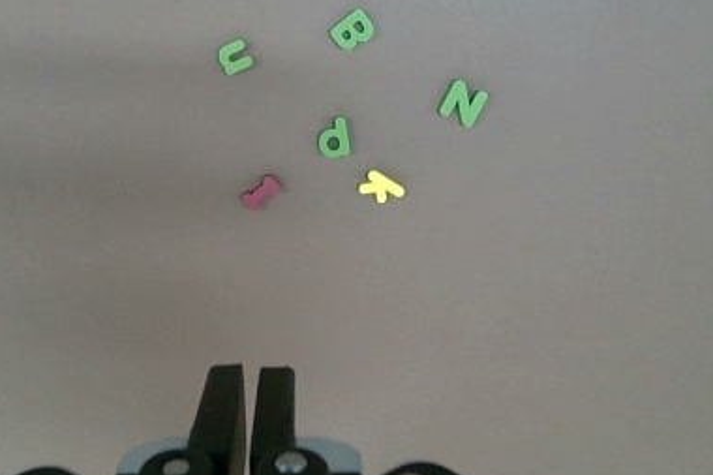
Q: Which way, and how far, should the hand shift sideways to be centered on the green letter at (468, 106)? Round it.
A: Probably 15 cm to the right.
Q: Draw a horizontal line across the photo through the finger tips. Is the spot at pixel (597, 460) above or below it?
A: In the photo, the spot at pixel (597, 460) is below the finger tips.
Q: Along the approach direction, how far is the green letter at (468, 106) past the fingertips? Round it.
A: Approx. 40 cm.
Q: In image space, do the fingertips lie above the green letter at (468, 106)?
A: No.
